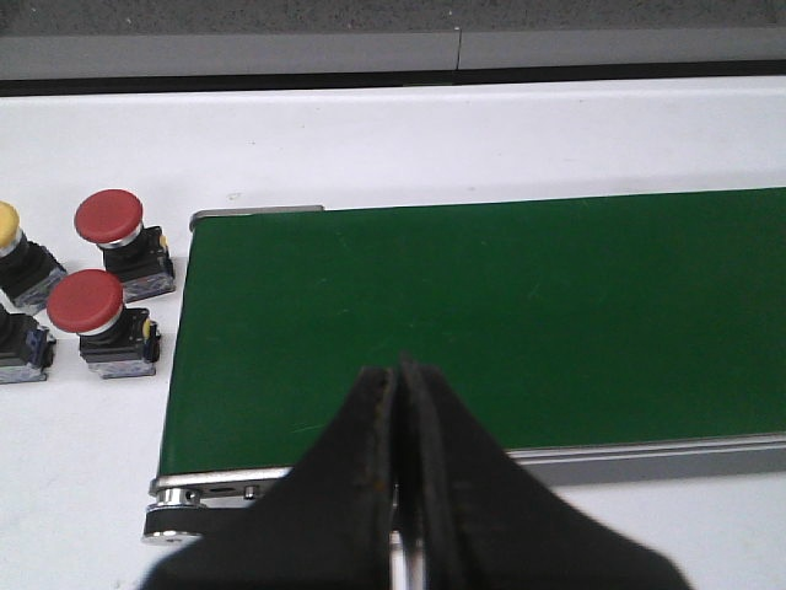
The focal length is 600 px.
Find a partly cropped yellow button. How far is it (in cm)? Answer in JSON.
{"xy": [9, 218], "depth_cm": 34.9}
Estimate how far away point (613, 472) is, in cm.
31.8
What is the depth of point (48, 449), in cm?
34.8
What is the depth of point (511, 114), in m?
0.502
